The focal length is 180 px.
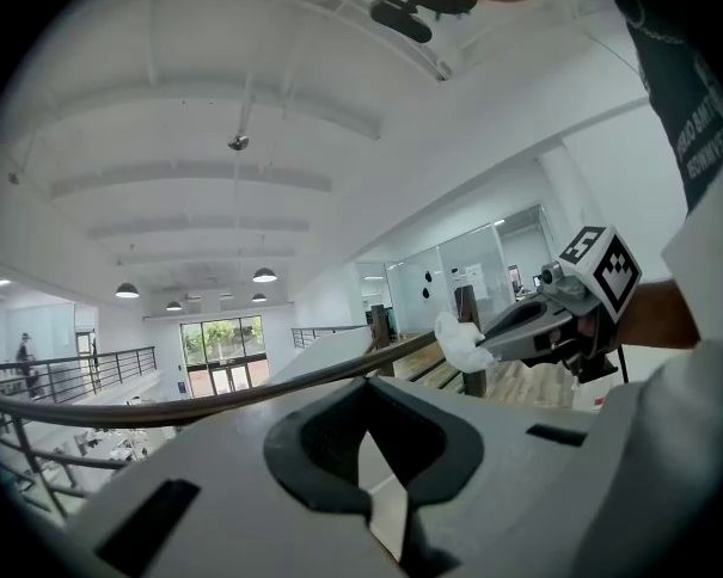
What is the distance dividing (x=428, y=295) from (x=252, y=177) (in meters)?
4.514

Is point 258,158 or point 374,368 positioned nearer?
point 374,368

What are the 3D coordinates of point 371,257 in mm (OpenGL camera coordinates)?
(229, 763, -4283)

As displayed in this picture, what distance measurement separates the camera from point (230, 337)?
611.8cm

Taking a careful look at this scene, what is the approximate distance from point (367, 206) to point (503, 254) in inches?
103.80

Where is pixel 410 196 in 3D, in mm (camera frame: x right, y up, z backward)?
(587, 1116, -1992)

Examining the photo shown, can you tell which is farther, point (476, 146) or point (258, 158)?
point (258, 158)

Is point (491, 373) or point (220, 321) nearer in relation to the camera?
point (491, 373)

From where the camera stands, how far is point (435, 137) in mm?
1579

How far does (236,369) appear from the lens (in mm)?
6233

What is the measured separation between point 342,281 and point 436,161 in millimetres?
2844

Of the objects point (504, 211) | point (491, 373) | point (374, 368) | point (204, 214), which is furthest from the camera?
point (204, 214)

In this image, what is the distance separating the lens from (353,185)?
2910 mm

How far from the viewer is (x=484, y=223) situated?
10.338 feet

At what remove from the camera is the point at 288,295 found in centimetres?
674.0

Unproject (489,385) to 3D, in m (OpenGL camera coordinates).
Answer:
(1.706, -1.287, -1.941)

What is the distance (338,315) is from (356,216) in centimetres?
230.0

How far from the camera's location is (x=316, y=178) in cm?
318.4

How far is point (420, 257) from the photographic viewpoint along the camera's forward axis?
4.385 meters

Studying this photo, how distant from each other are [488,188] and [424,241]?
193.7 centimetres

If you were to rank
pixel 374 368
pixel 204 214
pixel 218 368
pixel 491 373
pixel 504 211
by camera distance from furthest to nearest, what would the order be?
pixel 218 368, pixel 204 214, pixel 504 211, pixel 491 373, pixel 374 368

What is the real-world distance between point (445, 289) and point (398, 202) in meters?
2.527

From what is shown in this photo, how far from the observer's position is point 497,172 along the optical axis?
1275mm
